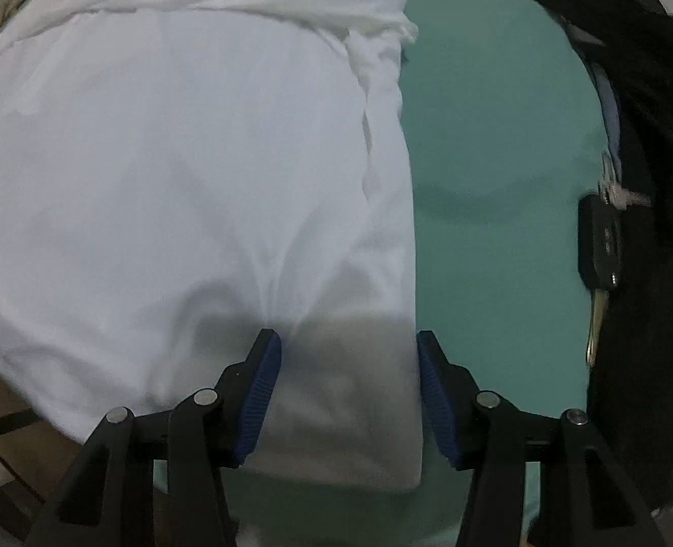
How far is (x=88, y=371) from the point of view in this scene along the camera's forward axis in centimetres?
10.0

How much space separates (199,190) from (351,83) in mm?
94

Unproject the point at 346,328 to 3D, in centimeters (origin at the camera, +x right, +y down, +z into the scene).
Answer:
(0.4, 2.0, 11.6)

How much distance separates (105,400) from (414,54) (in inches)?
10.09

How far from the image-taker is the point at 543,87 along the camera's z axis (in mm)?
178

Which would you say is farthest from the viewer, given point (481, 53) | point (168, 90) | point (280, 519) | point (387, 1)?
point (481, 53)

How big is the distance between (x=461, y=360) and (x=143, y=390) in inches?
5.55

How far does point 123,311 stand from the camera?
4.27 inches

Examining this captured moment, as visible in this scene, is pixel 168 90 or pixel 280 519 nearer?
pixel 280 519

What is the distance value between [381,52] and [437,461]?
21.1 centimetres

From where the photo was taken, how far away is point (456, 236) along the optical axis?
0.146 m

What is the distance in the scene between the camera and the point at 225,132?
13.0cm

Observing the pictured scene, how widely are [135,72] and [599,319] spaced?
322 millimetres

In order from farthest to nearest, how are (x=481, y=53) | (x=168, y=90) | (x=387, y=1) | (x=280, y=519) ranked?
(x=481, y=53)
(x=387, y=1)
(x=168, y=90)
(x=280, y=519)

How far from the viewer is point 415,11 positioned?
0.175 meters

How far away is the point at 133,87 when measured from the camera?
128 mm

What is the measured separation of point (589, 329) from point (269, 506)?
0.201 metres

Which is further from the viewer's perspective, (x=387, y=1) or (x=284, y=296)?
(x=387, y=1)

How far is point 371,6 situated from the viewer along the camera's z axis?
14.9 centimetres

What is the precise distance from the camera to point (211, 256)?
11.8cm

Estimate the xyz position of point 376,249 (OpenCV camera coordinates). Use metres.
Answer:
(0.016, -0.009, 0.124)

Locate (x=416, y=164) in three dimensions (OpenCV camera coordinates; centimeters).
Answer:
(4.0, -5.5, 14.9)

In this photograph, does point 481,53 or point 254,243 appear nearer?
point 254,243
